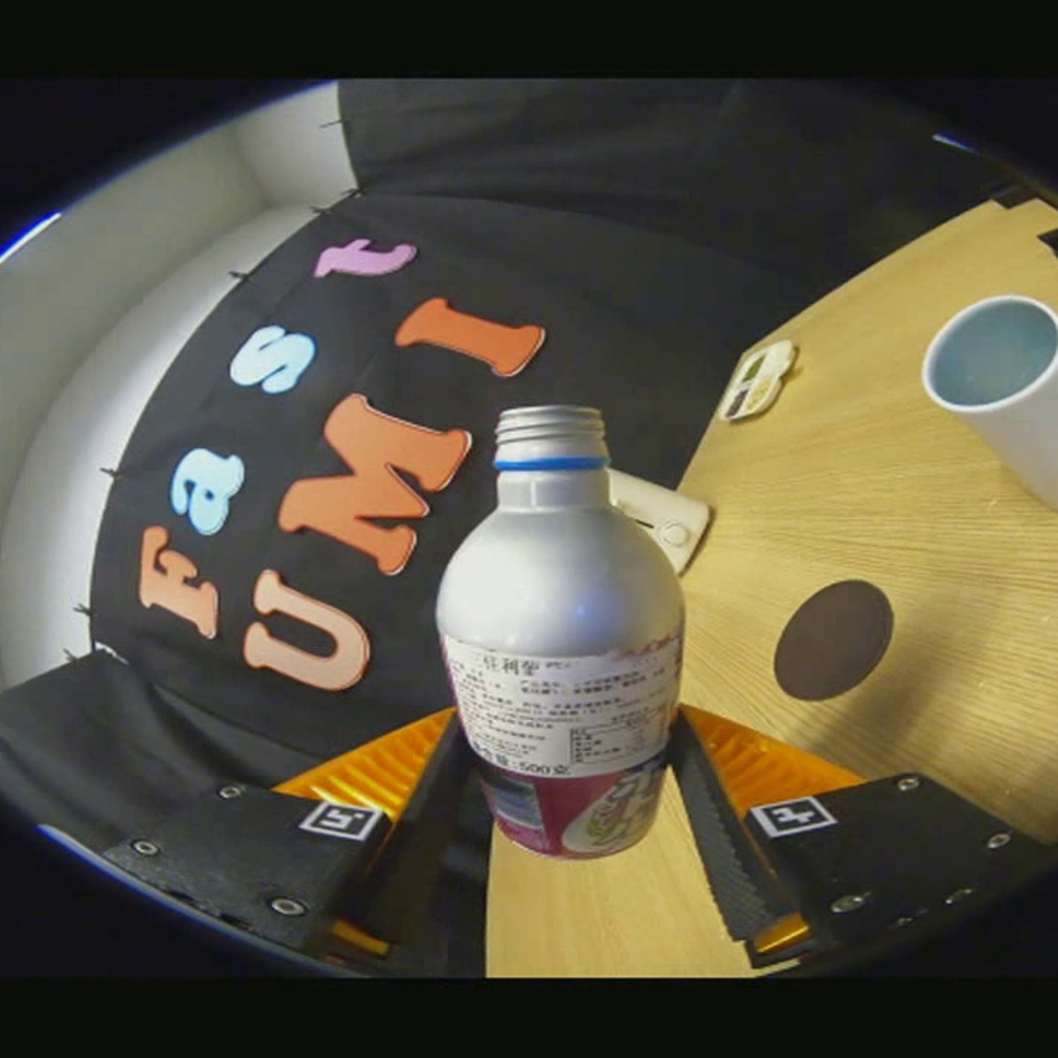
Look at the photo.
**Question:** How do the dark round coaster at 833,639 and the silver bottle at 560,588 compare, which is closer to the camera?
**Answer:** Pretty sure it's the silver bottle.

**Question:** Verify: width of the silver bottle at 560,588 > 9 centimeters? True or false?
**Answer:** False.

